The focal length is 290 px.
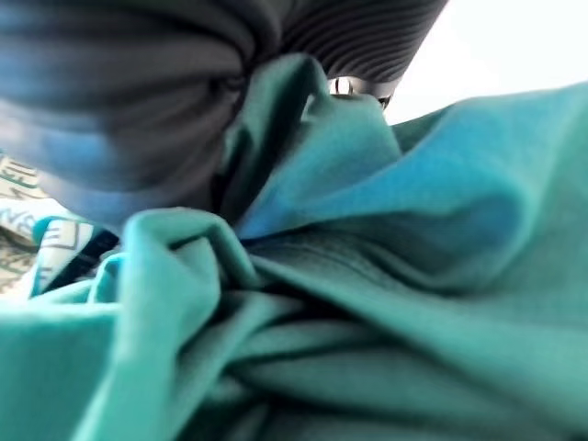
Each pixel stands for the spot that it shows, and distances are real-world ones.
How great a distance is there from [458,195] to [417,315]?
1.12 inches

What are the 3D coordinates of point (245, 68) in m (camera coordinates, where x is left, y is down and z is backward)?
(0.008, -0.037, -0.066)

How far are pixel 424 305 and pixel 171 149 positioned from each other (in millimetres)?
63

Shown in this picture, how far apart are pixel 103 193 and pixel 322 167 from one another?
5.2 centimetres

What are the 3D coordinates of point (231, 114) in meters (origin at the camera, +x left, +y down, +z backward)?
(0.011, -0.028, -0.068)

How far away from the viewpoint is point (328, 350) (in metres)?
0.063

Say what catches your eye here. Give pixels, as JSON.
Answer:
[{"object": "teal cloth", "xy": [367, 303]}]

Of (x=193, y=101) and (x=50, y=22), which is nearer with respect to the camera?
(x=50, y=22)

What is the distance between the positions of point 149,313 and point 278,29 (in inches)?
2.47

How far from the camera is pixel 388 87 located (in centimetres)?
8.7

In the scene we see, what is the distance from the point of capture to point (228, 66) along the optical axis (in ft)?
0.200

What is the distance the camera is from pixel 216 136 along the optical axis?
6.9 centimetres

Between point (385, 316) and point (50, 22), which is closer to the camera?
point (50, 22)

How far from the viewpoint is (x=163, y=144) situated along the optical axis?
6.0 centimetres

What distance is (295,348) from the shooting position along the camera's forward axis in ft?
0.204

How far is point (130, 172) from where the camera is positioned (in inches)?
2.41

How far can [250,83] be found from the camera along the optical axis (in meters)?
0.068
